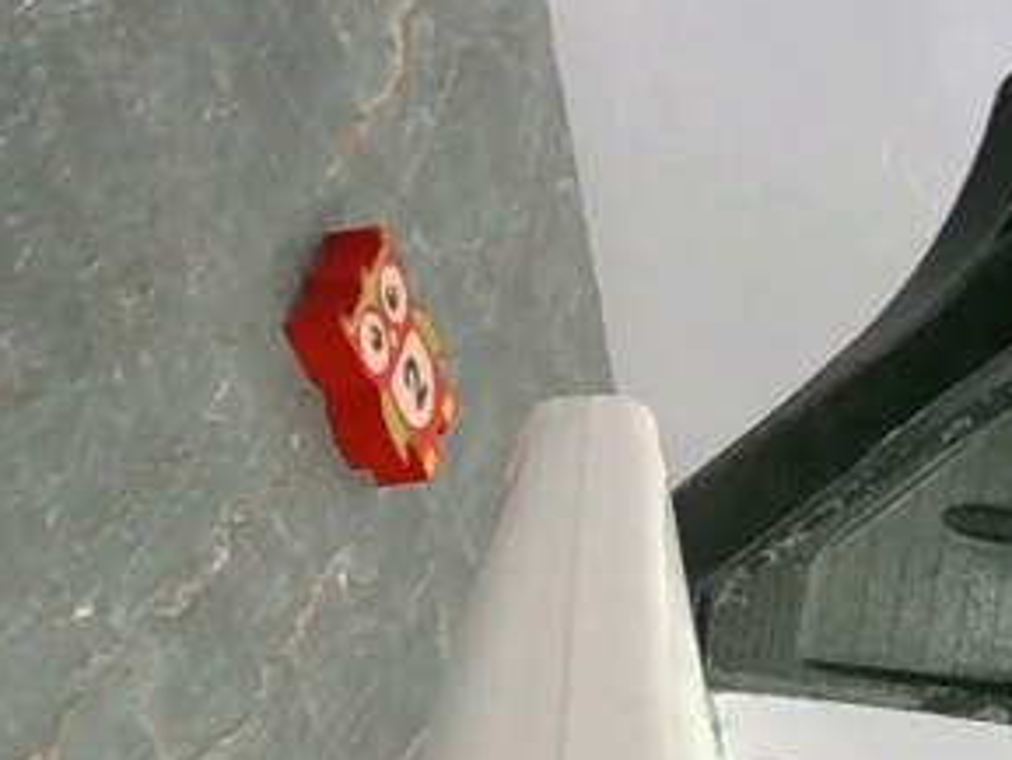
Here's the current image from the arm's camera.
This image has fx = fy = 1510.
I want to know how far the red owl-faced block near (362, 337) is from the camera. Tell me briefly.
The camera sees the red owl-faced block near (362, 337) at a depth of 43.5 cm.
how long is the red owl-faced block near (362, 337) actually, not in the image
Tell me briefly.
Measured along its longest side, the red owl-faced block near (362, 337) is about 7.6 cm.
